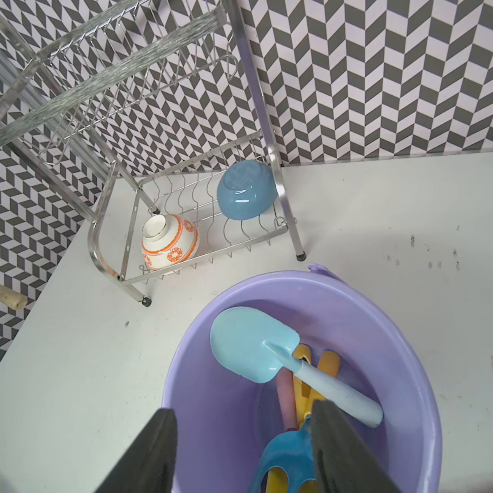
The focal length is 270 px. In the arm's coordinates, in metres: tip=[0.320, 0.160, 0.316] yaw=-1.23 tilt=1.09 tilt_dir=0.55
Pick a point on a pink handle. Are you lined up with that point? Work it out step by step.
Pink handle: at (284, 397)
Where the gripper would land if lowered vertically: (321, 445)
Error right in the picture ≈ -0.030 m
Error up in the picture ≈ 0.045 m
Picture right, in the arm's axes = (cos(yaw), sin(yaw)) = (cos(-1.23), sin(-1.23)) = (0.334, -0.942)
Picture up, in the arm's axes = (-sin(yaw), cos(yaw)) = (0.942, 0.334)
Move = error right × picture right + error up × picture up = -0.030 × (0.334, -0.942) + 0.045 × (0.942, 0.334) = (0.032, 0.043) m
Goal = tip + move = (0.320, 0.160) + (0.032, 0.043) = (0.352, 0.203) m
Distance to move = √(0.032² + 0.043²) = 0.054 m
Lined up (within 0.02 m)? 0.054 ≥ 0.02, so no
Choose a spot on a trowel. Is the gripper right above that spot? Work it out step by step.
Trowel: at (254, 346)
Where the gripper would land if lowered vertically: (321, 445)
Error right in the picture ≈ -0.042 m
Error up in the picture ≈ 0.080 m
Picture right, in the arm's axes = (cos(yaw), sin(yaw)) = (cos(-1.23), sin(-1.23)) = (0.334, -0.942)
Picture up, in the arm's axes = (-sin(yaw), cos(yaw)) = (0.942, 0.334)
Move = error right × picture right + error up × picture up = -0.042 × (0.334, -0.942) + 0.080 × (0.942, 0.334) = (0.061, 0.066) m
Goal = tip + move = (0.320, 0.160) + (0.061, 0.066) = (0.381, 0.226) m
Distance to move = √(0.061² + 0.066²) = 0.090 m
Lined up (within 0.02 m)? 0.090 ≥ 0.02, so no
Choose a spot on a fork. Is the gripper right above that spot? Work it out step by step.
Fork: at (284, 453)
Where the gripper would land if lowered vertically: (321, 445)
Error right in the picture ≈ -0.024 m
Error up in the picture ≈ -0.008 m
Picture right, in the arm's axes = (cos(yaw), sin(yaw)) = (cos(-1.23), sin(-1.23)) = (0.334, -0.942)
Picture up, in the arm's axes = (-sin(yaw), cos(yaw)) = (0.942, 0.334)
Move = error right × picture right + error up × picture up = -0.024 × (0.334, -0.942) + (-0.008) × (0.942, 0.334) = (-0.016, 0.020) m
Goal = tip + move = (0.320, 0.160) + (-0.016, 0.020) = (0.304, 0.180) m
Distance to move = √((-0.016)² + 0.020²) = 0.026 m
Lined up (within 0.02 m)? 0.026 ≥ 0.02, so no
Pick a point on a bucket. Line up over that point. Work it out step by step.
Bucket: at (189, 397)
Where the gripper would land if lowered vertically: (321, 445)
Error right in the picture ≈ -0.098 m
Error up in the picture ≈ 0.032 m
Picture right, in the arm's axes = (cos(yaw), sin(yaw)) = (cos(-1.23), sin(-1.23)) = (0.334, -0.942)
Picture up, in the arm's axes = (-sin(yaw), cos(yaw)) = (0.942, 0.334)
Move = error right × picture right + error up × picture up = -0.098 × (0.334, -0.942) + 0.032 × (0.942, 0.334) = (-0.003, 0.103) m
Goal = tip + move = (0.320, 0.160) + (-0.003, 0.103) = (0.317, 0.263) m
Distance to move = √((-0.003)² + 0.103²) = 0.103 m
Already lined up (within 0.02 m)? 0.103 ≥ 0.02, so no
